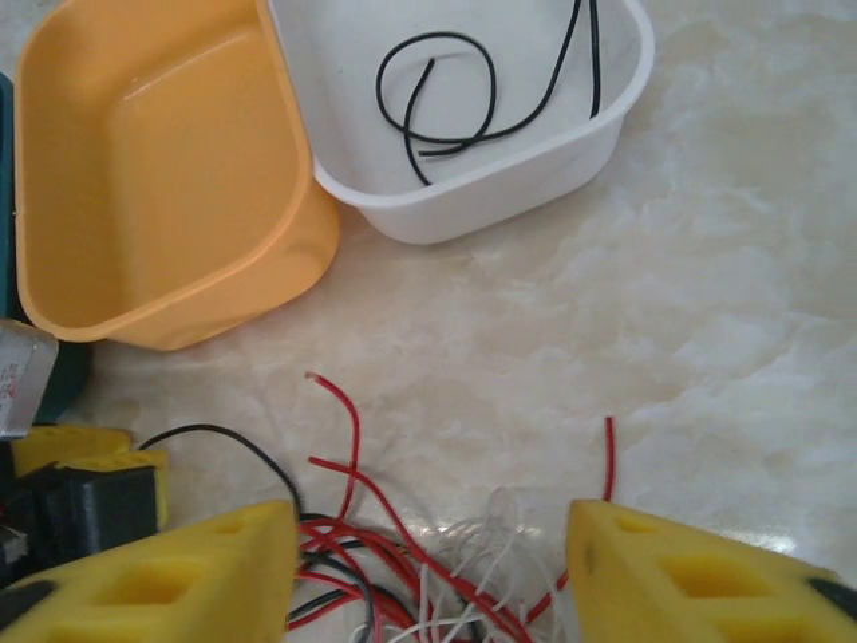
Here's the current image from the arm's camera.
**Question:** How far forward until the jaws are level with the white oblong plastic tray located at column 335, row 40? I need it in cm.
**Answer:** about 32.8 cm

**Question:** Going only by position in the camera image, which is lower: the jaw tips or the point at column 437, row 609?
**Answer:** the point at column 437, row 609

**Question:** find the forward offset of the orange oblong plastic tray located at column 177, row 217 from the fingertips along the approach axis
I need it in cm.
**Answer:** about 25.9 cm

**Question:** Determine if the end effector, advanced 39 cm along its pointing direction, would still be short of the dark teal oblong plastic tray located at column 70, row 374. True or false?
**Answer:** false

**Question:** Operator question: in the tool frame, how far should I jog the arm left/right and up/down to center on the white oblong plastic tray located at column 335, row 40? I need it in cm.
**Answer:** left: 6.1 cm and up: 9.3 cm

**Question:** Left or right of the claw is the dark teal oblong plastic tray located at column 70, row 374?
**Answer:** left

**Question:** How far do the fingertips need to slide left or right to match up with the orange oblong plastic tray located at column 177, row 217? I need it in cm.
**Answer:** left: 15.8 cm

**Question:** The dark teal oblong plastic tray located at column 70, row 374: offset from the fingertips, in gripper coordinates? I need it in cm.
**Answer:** left: 20.2 cm, down: 8.0 cm and forward: 18.6 cm

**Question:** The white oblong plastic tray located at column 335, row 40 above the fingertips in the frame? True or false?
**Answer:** true

